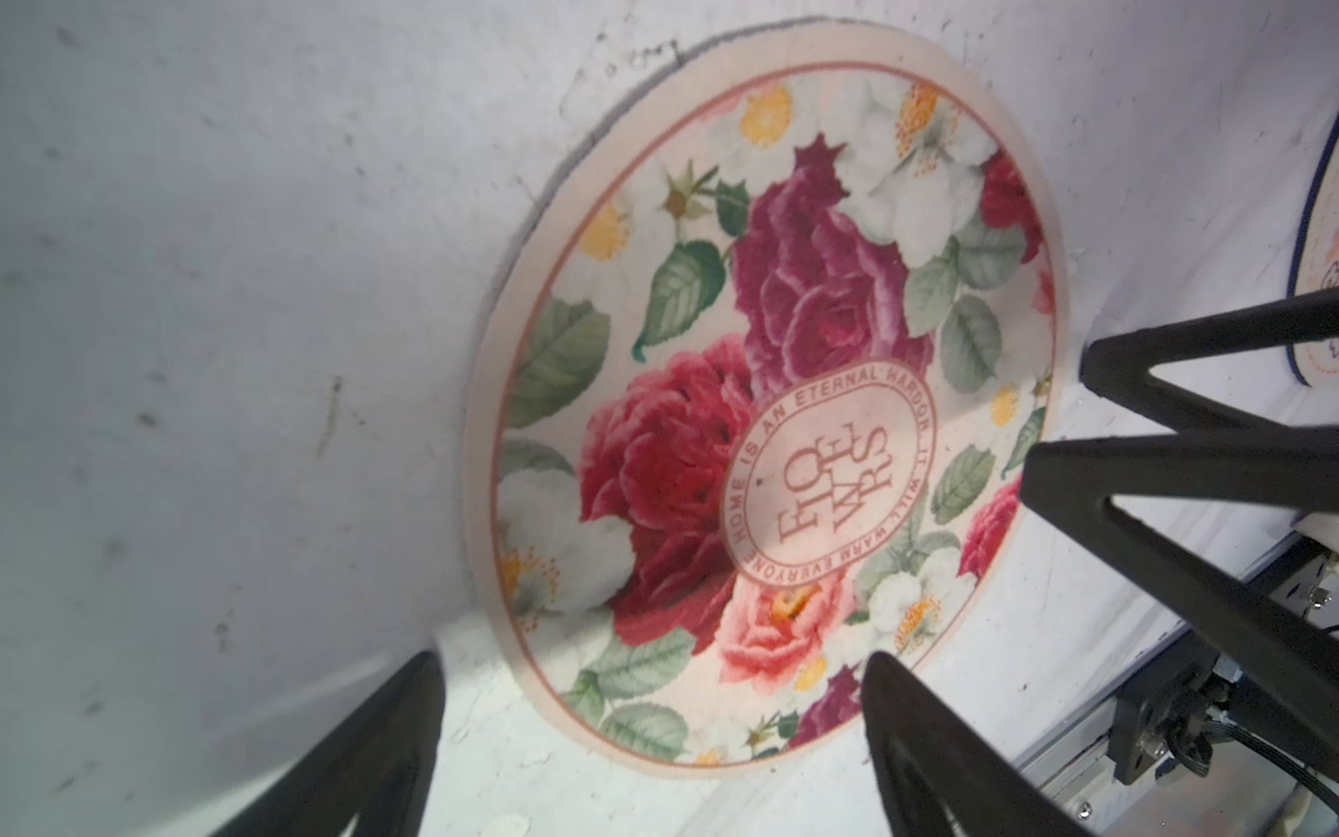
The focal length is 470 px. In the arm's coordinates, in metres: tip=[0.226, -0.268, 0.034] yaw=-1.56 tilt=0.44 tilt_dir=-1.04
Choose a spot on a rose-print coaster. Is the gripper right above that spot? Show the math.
Rose-print coaster: at (783, 406)
Going straight down, the gripper lands at: (634, 623)
Gap right in the image ≈ 0.037 m
Gap up in the image ≈ 0.046 m
Image right, in the arm's axes = (cos(yaw), sin(yaw)) = (cos(-1.56), sin(-1.56)) = (0.011, -1.000)
Image up, in the arm's axes = (-sin(yaw), cos(yaw)) = (1.000, 0.011)
Move = gap right × image right + gap up × image up = 0.037 × (0.011, -1.000) + 0.046 × (1.000, 0.011) = (0.046, -0.036) m
New position = tip + move = (0.226, -0.268) + (0.046, -0.036) = (0.272, -0.304) m
Distance to move = √(0.046² + (-0.036)²) = 0.058 m
Lined up (within 0.02 m)? 0.058 ≥ 0.02, so no
